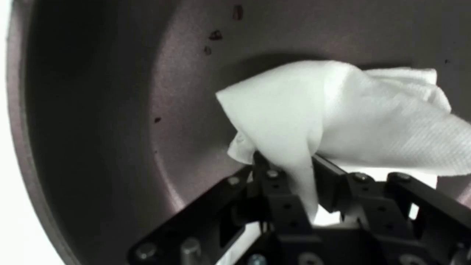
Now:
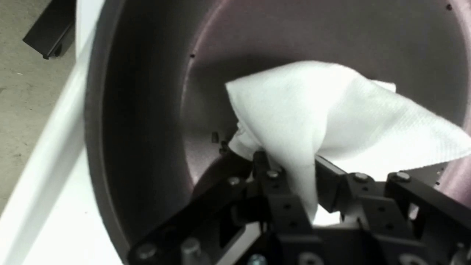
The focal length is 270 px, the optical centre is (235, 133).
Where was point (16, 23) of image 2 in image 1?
out of view
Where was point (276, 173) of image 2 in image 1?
on the gripper
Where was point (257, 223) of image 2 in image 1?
moved
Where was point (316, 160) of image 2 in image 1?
moved
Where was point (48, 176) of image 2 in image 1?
out of view
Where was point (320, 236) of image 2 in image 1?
on the gripper
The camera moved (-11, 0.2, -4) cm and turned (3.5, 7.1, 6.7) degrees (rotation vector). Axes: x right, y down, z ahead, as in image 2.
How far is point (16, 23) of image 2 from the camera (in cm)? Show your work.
In image 1: out of view, so can't triangulate
Estimated depth ≈ 81.3 cm
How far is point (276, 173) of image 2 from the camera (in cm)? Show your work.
In image 1: it moves with the camera, so can't triangulate
Estimated depth ≈ 12.9 cm
